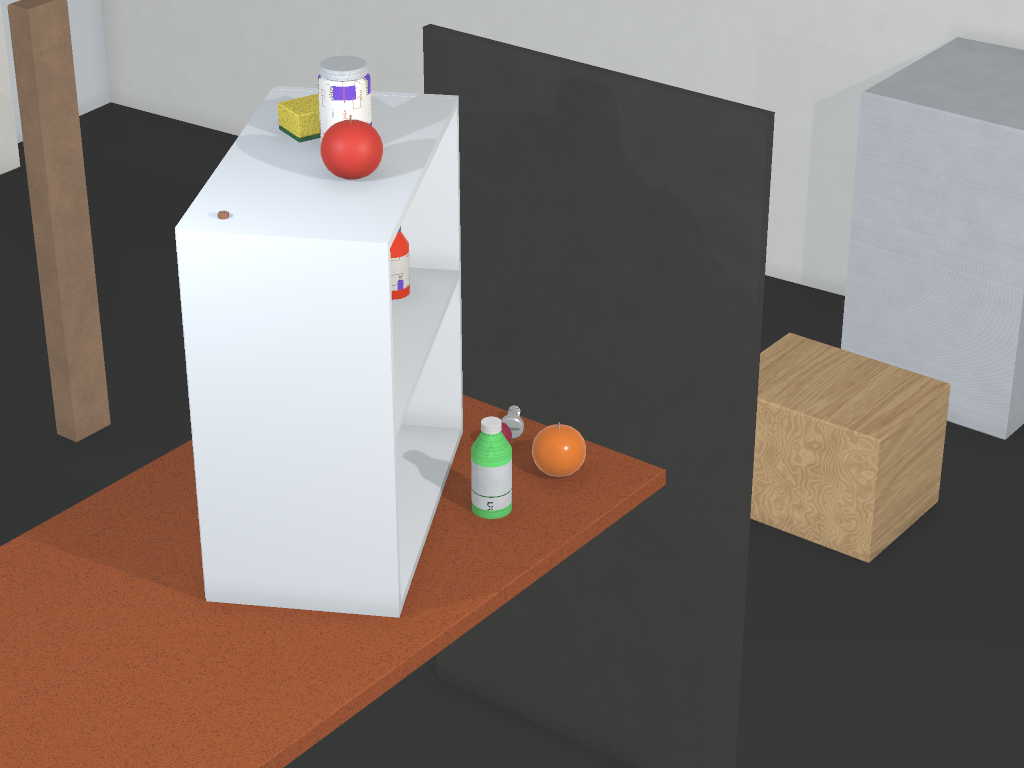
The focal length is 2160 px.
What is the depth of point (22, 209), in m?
6.27
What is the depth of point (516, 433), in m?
3.43
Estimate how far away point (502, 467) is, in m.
3.19
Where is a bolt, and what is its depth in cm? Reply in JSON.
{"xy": [514, 421], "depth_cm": 342.2}
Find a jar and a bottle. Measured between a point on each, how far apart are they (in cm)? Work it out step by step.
Jar: at (343, 91), depth ≈ 293.8 cm
Bottle: at (491, 471), depth ≈ 318.9 cm
Difference in the image plane ≈ 56.3 cm
Depth difference = 318.9 - 293.8 = 25.1 cm
Straight-line distance = sqrt(difference in the image plane^2 + depth difference^2) = sqrt(56.3^2 + 25.1^2) = 61.6 cm
